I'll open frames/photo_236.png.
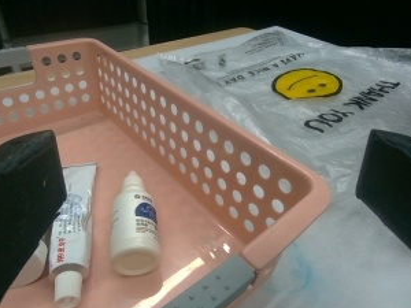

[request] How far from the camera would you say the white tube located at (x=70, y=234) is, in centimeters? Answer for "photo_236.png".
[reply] 19.4 centimetres.
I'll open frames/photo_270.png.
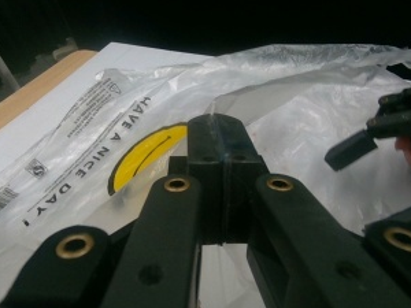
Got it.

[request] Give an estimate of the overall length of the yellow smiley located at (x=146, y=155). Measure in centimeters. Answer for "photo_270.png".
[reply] 10.9 centimetres.
